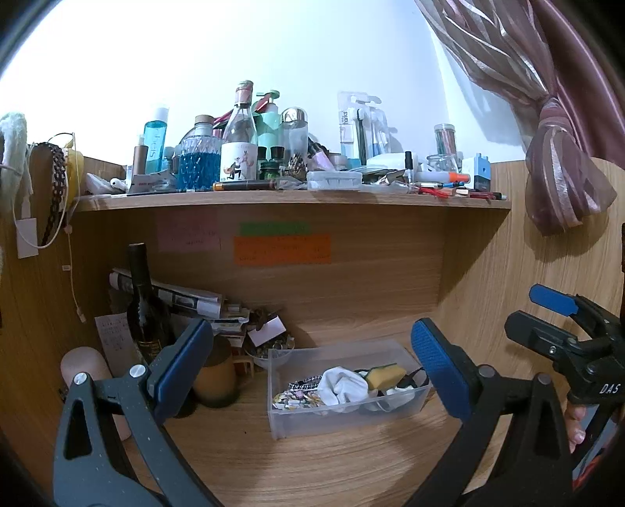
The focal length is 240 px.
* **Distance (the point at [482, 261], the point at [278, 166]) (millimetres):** 464
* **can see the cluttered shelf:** Y
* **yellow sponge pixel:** [387, 374]
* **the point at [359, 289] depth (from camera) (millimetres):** 553
